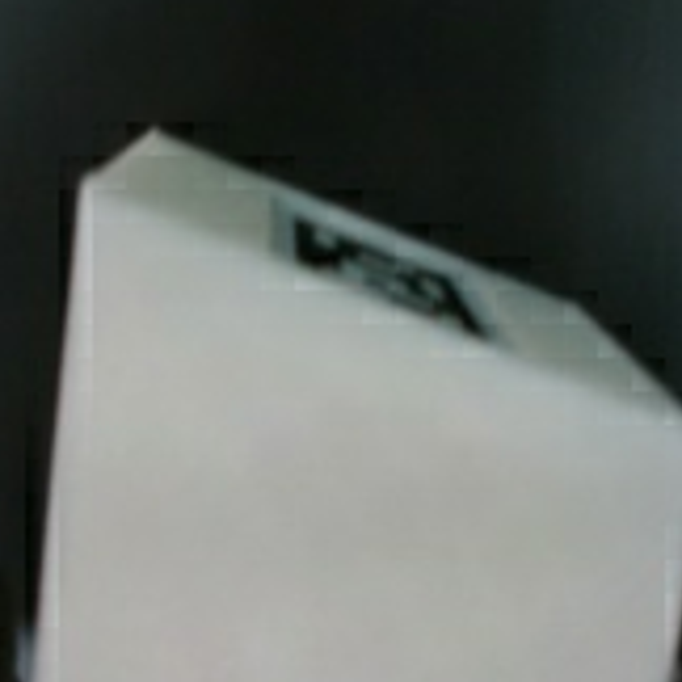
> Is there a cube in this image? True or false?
True.
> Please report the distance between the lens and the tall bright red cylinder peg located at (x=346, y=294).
This photo doesn't show any tall bright red cylinder peg.
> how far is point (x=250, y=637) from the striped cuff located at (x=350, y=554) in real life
I don't see a striped cuff.
